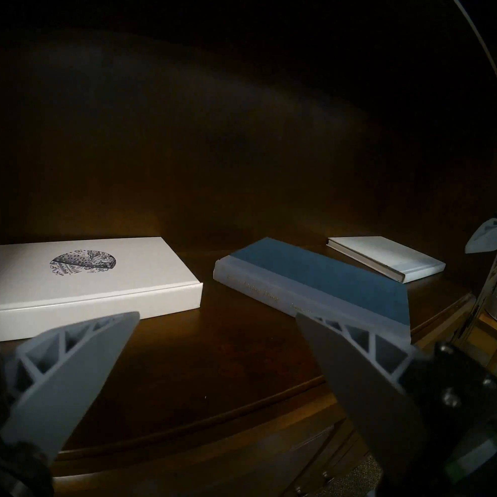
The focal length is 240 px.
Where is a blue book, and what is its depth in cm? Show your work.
Position in the image: (323, 277)
Edges: (222, 257), (409, 319)
Span in pixels = √((409 − 222)² + (319 − 257)²) = 197 px
Real span ≈ 24.1 cm
Distance = focal length × real span ÷ span in pixels = 240 × 24.1 ÷ 197 = 29.4 cm
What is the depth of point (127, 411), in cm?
15.6
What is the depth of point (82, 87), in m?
0.270
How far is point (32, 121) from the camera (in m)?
0.261
